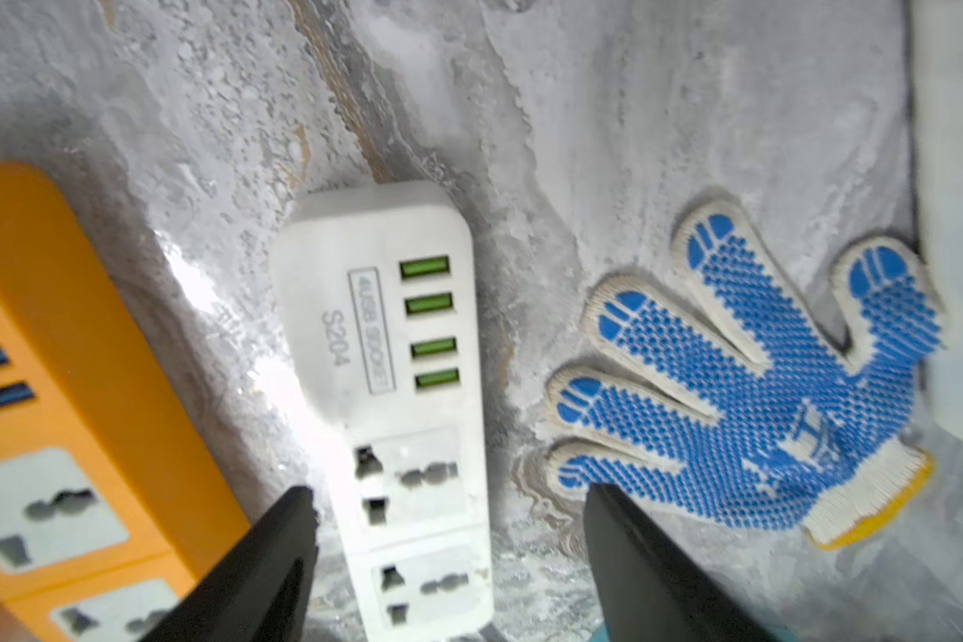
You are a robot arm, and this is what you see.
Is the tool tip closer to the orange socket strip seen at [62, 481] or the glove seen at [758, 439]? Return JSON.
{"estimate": "orange socket strip"}
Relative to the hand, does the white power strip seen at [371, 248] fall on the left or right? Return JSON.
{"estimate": "left"}
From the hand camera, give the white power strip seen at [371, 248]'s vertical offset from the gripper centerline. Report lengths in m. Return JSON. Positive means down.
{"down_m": -0.055}
